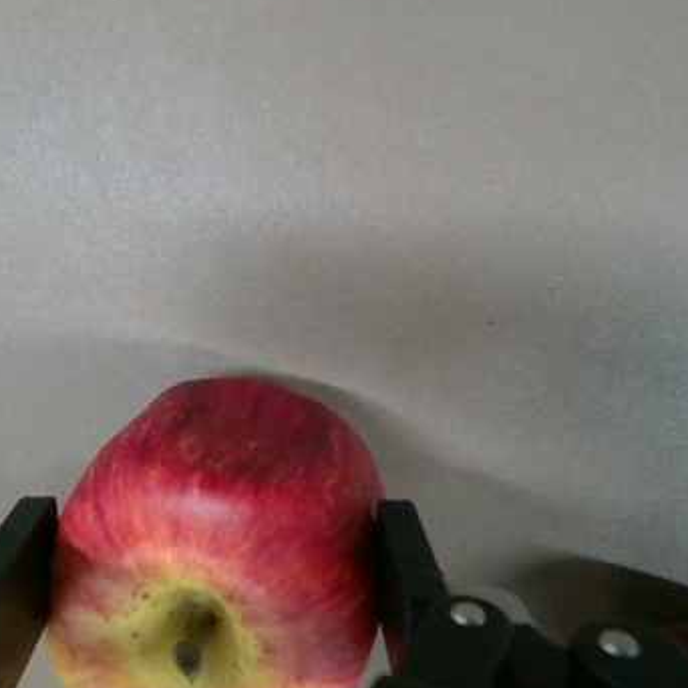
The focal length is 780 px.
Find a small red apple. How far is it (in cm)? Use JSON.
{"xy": [214, 562], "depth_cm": 13.1}
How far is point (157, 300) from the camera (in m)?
0.200
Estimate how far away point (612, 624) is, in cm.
11.0
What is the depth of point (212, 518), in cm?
13.3
